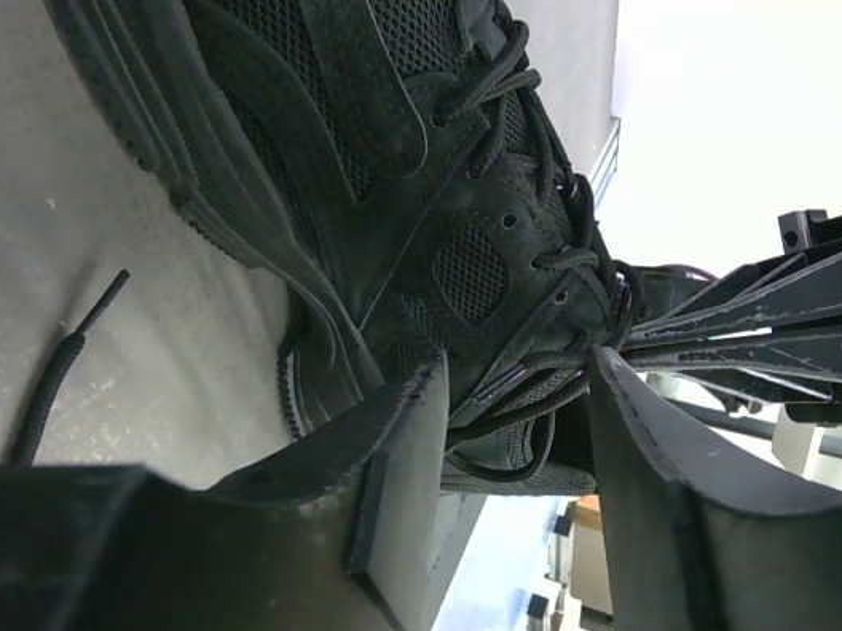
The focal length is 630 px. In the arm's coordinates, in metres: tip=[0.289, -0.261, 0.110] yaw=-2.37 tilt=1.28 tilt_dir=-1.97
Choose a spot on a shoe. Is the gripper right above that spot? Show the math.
Shoe: at (306, 61)
Going straight down, the gripper lands at: (196, 300)
Error right in the image: about -0.005 m (measured in the arm's xy plane; from this camera angle, the point appears right of the landing spot)
Error up in the image: about 0.068 m
Image right, in the arm's axes = (cos(yaw), sin(yaw)) = (cos(-2.37), sin(-2.37)) = (-0.717, -0.697)
Image up, in the arm's axes = (-sin(yaw), cos(yaw)) = (0.697, -0.717)
Move = error right * image right + error up * image up = -0.005 * (-0.717, -0.697) + 0.068 * (0.697, -0.717) = (0.051, -0.045) m
New position = tip + move = (0.289, -0.261) + (0.051, -0.045) = (0.340, -0.306) m
Distance to move = sqrt(0.051^2 + (-0.045)^2) = 0.068 m
Lined up (within 0.02 m)? 0.068 >= 0.02, so no
